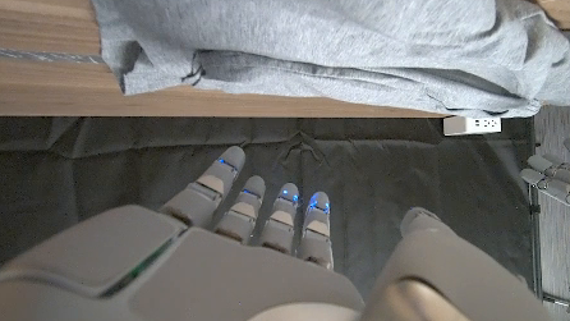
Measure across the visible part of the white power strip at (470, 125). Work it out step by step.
Physical size: about 15.4 cm
Opposite edges: (444, 125), (500, 125)
Size in the image = 500 - 444 = 56 px
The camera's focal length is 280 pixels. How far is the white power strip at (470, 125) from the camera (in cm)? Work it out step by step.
Distance from the camera = focal length * physical size / size in the image = 280 * 15.4 / 56 = 77.0 cm
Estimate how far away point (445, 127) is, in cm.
77.4
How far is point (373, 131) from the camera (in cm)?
68.3
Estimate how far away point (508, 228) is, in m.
0.864
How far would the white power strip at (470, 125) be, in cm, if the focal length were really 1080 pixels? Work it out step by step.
Distance from the camera = focal length * physical size / size in the image = 1080 * 15.4 / 56 = 297.0 cm
